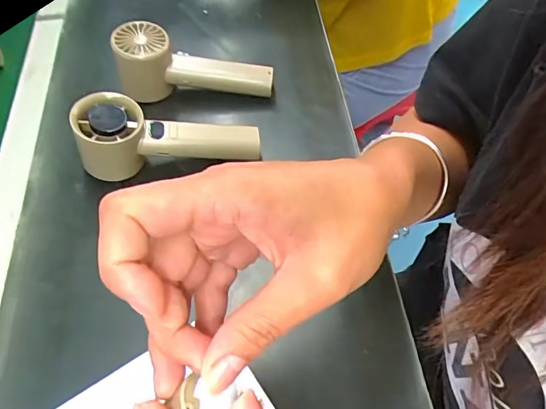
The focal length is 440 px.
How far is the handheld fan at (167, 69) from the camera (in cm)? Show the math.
Edge pixels: (117, 67), (273, 68)
Real span: about 15.9 cm
Apparent span = sqrt((273 - 117)^2 + (68 - 67)^2) = 156 px
Depth = focal length * real span / apparent span = 440 * 15.9 / 156 = 44.8 cm
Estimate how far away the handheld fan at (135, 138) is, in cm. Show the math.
Edge pixels: (79, 155), (257, 127)
Real span: about 16.1 cm
Apparent span = sqrt((257 - 79)^2 + (155 - 127)^2) = 180 px
Depth = focal length * real span / apparent span = 440 * 16.1 / 180 = 39.4 cm
